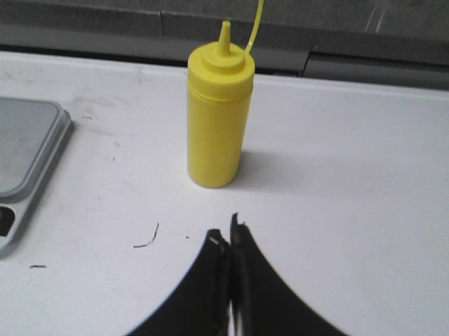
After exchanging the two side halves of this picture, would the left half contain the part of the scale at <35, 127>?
no
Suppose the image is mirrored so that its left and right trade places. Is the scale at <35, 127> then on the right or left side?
right
